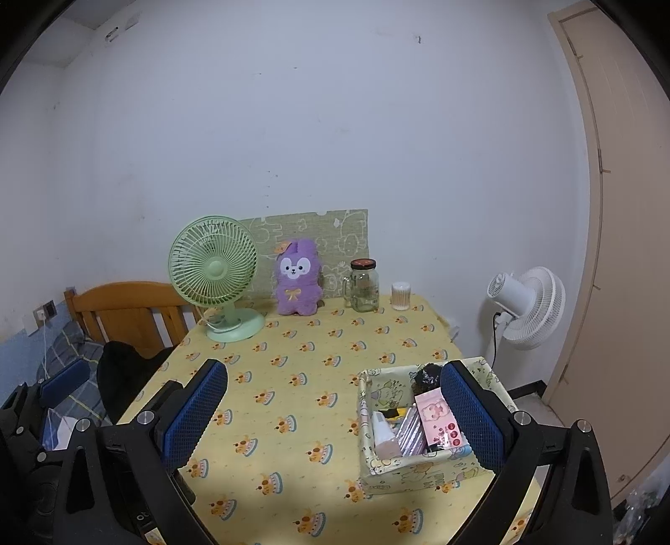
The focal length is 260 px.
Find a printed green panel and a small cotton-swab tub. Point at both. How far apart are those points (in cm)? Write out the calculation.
Printed green panel: pixel (335, 235), depth ≈ 77.5 cm
Small cotton-swab tub: pixel (401, 296), depth ≈ 71.0 cm
Gap in the image plane ≈ 26.0 cm
Depth gap = 77.5 − 71.0 = 6.5 cm
Straight-line distance = √(gap in the image plane² + depth gap²) = √(26.0² + 6.5²) = 26.8 cm
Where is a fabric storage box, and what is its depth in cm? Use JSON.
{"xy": [391, 479], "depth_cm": 21.4}
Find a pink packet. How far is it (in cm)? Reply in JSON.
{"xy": [440, 424], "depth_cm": 25.5}
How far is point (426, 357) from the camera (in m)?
0.507
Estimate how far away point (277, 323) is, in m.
0.704
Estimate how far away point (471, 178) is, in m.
0.701
